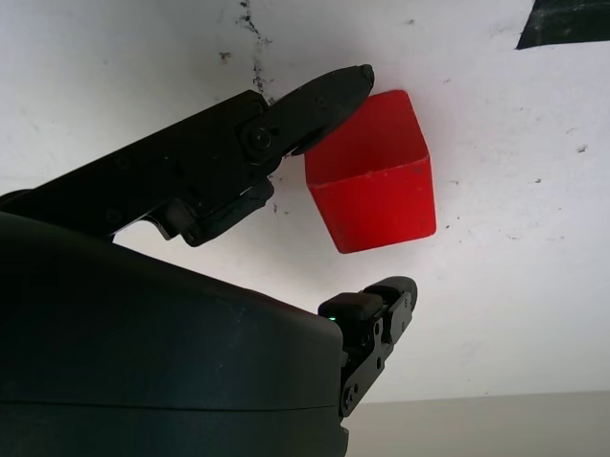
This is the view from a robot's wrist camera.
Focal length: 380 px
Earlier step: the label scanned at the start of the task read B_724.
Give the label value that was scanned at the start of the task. B_724
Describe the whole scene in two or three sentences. A black two-fingered gripper reaches in from the left over a white surface with dark scuffs and specks. A red, cube-like object lies near its spread fingers. A black strip or patch is visible in the top right corner.
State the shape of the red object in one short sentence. The red object is roughly cube-shaped.
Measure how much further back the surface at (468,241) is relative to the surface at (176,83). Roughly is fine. 9 centimeters
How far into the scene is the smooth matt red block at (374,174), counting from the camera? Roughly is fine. 13 centimeters
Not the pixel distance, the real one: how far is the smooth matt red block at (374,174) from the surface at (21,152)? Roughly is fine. 18 centimeters
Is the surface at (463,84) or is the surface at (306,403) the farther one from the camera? the surface at (463,84)
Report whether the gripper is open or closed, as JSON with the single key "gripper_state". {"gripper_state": "open"}
